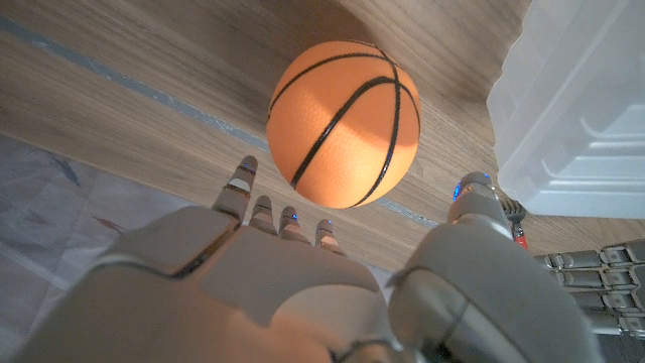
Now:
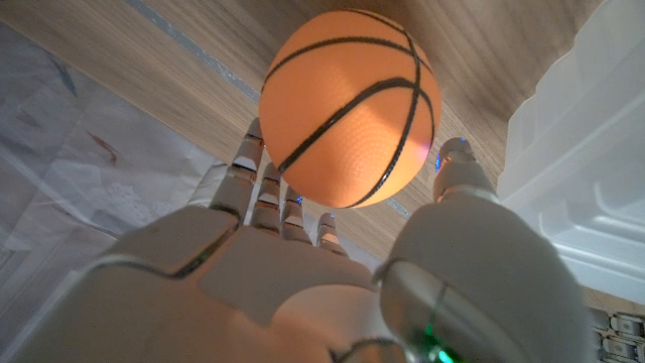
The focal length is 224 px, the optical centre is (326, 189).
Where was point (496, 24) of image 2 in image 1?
[444, 29]
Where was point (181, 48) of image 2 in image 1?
[181, 115]
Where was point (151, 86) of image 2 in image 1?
[152, 157]
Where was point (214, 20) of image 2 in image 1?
[210, 84]
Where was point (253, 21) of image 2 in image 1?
[245, 76]
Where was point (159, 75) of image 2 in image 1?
[160, 144]
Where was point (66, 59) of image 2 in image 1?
[67, 154]
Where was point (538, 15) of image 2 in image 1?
[474, 15]
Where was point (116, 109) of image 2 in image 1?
[118, 188]
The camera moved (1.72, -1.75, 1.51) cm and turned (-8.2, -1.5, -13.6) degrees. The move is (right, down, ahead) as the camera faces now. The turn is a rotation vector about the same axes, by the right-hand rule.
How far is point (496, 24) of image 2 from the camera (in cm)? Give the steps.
Match in image 1: (444, 29)
Lens distortion: small, but non-square pixels can throw off triangulation
Depth ≈ 13.2 cm
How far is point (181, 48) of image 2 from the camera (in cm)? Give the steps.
Match in image 1: (181, 115)
Lens distortion: small, but non-square pixels can throw off triangulation
Depth ≈ 24.3 cm
